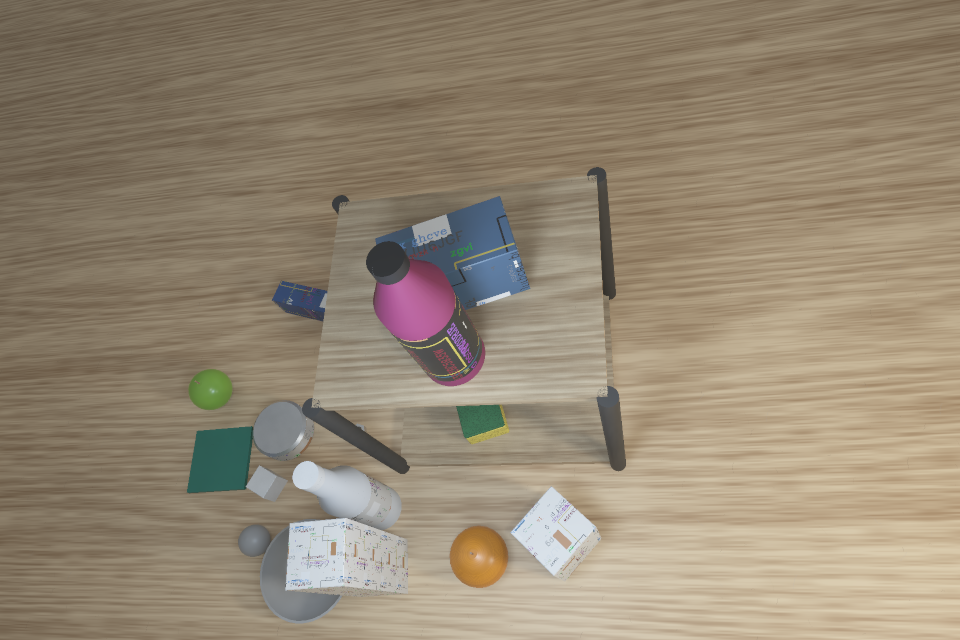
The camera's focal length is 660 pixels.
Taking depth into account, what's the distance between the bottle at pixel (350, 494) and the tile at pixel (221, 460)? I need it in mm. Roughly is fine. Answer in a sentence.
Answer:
Going straight from the bottle at pixel (350, 494) to the tile at pixel (221, 460) covers 327 mm.
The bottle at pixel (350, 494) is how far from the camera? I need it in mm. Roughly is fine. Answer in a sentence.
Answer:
Along the camera's viewing axis, the bottle at pixel (350, 494) is 770 mm out.
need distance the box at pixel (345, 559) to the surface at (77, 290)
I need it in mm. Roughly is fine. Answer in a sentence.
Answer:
The surface at (77, 290) lies at a distance from the box at pixel (345, 559) of about 844 mm.
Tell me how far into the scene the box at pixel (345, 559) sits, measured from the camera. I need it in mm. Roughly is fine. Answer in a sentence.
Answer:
The distance from the camera to the box at pixel (345, 559) is 690 mm.
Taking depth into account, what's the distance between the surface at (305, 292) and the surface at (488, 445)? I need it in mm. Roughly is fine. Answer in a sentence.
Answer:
distance from the surface at (305, 292) to the surface at (488, 445) is roughly 378 mm
